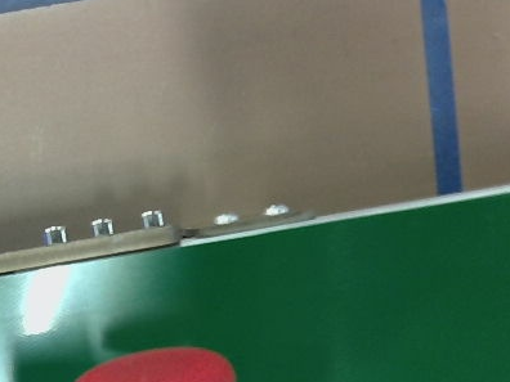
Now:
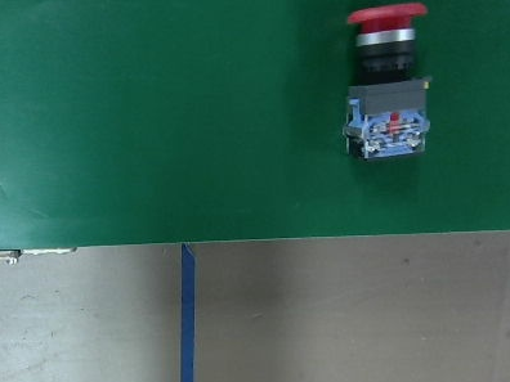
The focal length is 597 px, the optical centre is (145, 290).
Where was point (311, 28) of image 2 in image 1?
out of view
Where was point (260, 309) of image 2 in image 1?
out of view
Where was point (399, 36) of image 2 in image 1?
out of view
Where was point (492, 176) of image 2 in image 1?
out of view
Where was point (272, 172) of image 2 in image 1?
out of view
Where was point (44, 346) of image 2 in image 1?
out of view
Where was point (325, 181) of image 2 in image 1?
out of view
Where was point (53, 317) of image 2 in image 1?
out of view
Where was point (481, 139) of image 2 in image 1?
out of view
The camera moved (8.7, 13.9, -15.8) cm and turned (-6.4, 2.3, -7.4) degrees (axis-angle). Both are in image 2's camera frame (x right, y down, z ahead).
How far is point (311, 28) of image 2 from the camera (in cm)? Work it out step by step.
In image 1: out of view, so can't triangulate
Depth ≈ 33.6 cm
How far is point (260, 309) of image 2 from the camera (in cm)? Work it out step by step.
In image 1: out of view, so can't triangulate
Depth ≈ 44.6 cm
